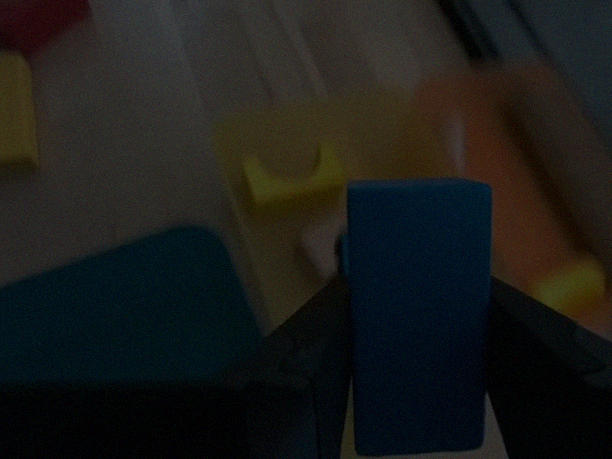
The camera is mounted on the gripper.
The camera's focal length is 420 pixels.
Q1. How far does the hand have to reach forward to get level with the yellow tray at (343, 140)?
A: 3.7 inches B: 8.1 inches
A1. B

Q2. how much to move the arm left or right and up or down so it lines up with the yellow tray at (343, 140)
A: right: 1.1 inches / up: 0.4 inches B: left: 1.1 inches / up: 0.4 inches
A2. B

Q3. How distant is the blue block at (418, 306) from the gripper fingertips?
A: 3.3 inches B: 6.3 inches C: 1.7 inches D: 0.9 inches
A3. D

